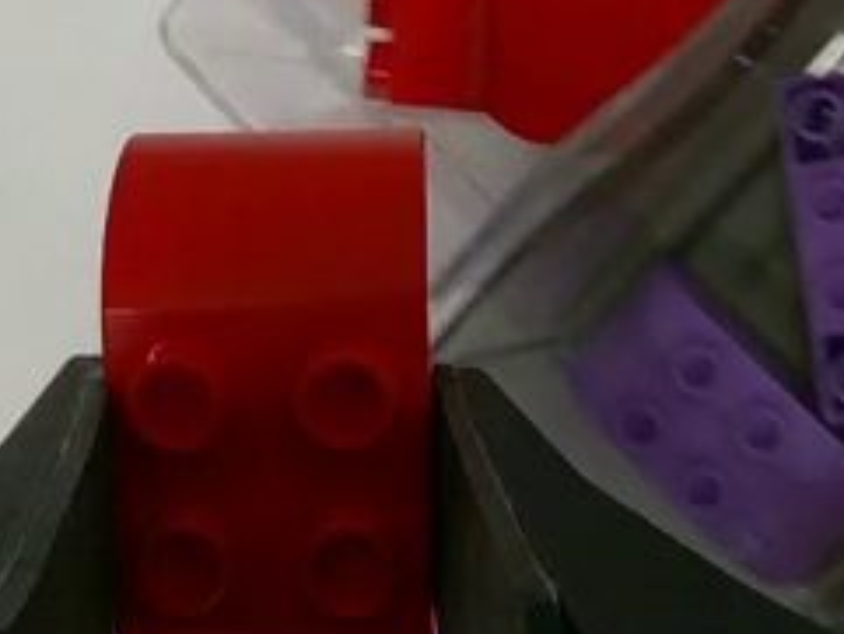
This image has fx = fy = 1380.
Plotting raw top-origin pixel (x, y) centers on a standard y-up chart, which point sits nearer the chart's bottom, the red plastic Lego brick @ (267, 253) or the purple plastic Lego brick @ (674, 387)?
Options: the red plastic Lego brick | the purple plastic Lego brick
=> the red plastic Lego brick
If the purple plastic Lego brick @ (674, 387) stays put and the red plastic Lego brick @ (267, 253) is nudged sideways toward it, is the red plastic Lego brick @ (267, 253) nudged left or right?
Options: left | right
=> right
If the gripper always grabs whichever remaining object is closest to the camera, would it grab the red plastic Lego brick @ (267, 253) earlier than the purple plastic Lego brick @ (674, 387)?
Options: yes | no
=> yes
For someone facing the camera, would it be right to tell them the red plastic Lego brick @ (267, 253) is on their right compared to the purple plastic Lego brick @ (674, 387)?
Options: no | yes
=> yes
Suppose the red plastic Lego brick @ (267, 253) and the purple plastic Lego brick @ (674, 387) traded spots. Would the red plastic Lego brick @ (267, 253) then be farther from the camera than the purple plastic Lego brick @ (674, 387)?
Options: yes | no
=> yes
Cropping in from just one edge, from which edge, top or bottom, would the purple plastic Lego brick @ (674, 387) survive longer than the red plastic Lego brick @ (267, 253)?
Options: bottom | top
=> top
